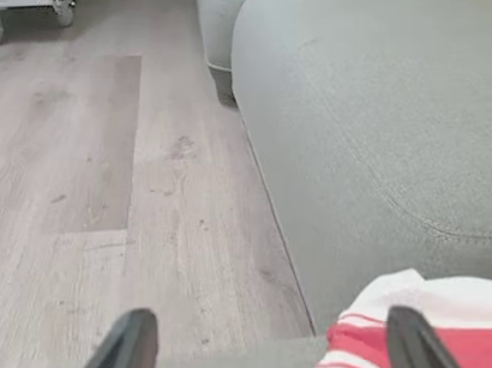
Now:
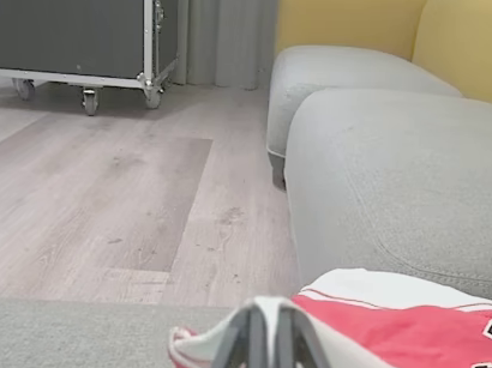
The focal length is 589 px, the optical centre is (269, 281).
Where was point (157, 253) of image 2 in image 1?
[109, 207]
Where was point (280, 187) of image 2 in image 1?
[229, 106]
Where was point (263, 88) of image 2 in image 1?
out of view
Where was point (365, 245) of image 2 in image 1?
[373, 203]
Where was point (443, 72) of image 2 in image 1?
out of view
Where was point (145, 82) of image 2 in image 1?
out of view
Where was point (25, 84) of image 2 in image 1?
out of view
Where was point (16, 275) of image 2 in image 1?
out of view
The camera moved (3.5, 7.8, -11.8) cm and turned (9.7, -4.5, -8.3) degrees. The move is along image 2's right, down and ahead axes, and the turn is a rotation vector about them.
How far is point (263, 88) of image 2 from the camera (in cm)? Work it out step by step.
Match in image 1: out of view, so can't triangulate
Depth ≈ 345.4 cm
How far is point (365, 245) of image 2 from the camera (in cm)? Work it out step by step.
Match in image 1: (373, 203)
Lens distortion: small
With the camera's turn undone = (373, 203) rotated by (-9.7, 4.5, 8.3) degrees = (424, 322)
Disparity in y = 322 − 245 = 77 px
Pixels from centre = 322 − 281 = 41 px
Depth = (focal length × move down − pixels from centre × move ahead) ÷ disparity = (589 × 7.8 − 41 × (-11.8)) ÷ 77 = (4594.2 − (-483.8)) ÷ 77 = 5078 ÷ 77 = 65.9 cm
